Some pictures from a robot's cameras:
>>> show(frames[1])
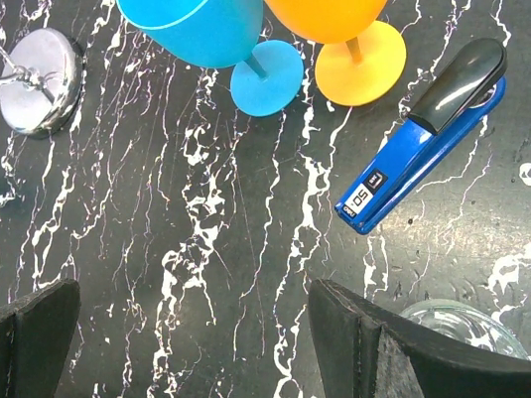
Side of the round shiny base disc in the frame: right.
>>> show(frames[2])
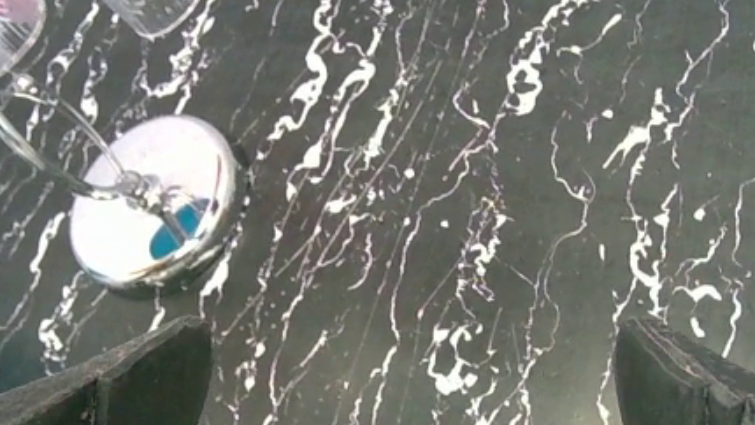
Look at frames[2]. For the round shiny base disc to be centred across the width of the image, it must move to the right.
